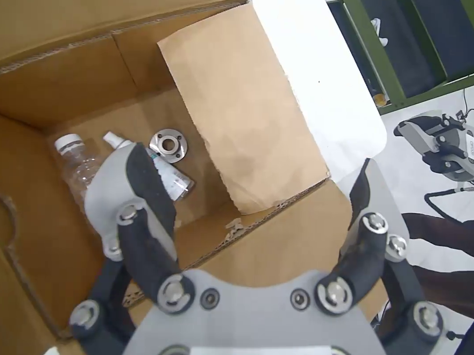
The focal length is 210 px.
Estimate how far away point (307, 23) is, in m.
0.478
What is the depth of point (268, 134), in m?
0.241
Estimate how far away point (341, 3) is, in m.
1.066
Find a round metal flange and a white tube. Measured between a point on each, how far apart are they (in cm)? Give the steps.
Round metal flange: pixel (169, 144), depth ≈ 34.1 cm
White tube: pixel (169, 177), depth ≈ 31.0 cm
Gap across the image ≈ 5.1 cm
Depth gap = 34.1 - 31.0 = 3.1 cm
Total distance = √(gap across the image² + depth gap²) = √(5.1² + 3.1²) = 6.0 cm
